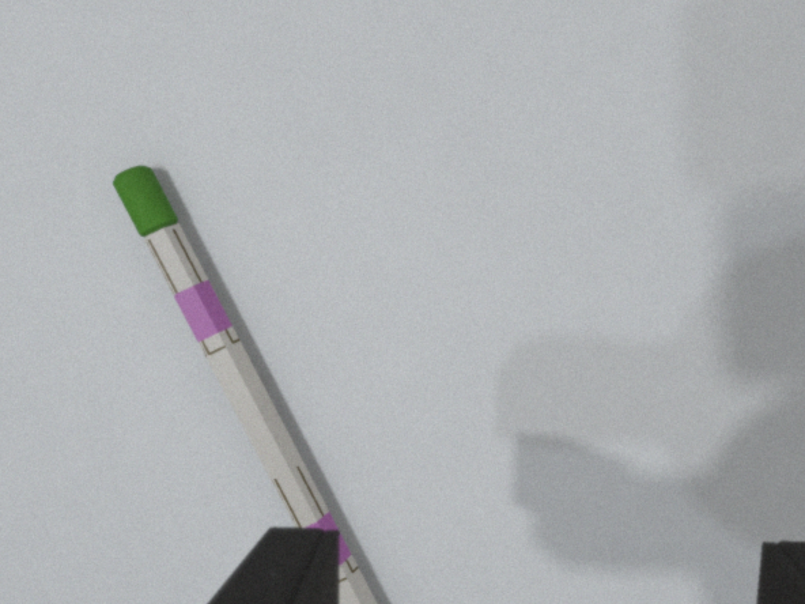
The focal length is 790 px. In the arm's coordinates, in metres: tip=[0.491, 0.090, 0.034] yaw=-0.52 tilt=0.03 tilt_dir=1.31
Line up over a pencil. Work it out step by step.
Pencil: pixel (241, 381)
Spot straight below the gripper: (522, 428)
Error right in the image ≈ -0.058 m
Error up in the image ≈ 0.009 m
Image right, in the arm's axes = (cos(yaw), sin(yaw)) = (cos(-0.52), sin(-0.52)) = (0.868, -0.497)
Image up, in the arm's axes = (-sin(yaw), cos(yaw)) = (0.497, 0.868)
Move = error right × image right + error up × image up = -0.058 × (0.868, -0.497) + 0.009 × (0.497, 0.868) = (-0.046, 0.037) m
Goal = tip + move = (0.491, 0.090) + (-0.046, 0.037) = (0.445, 0.127) m
Length of the move = √((-0.046)² + 0.037²) = 0.059 m
Already lined up (within 0.02 m)? 0.059 ≥ 0.02, so no
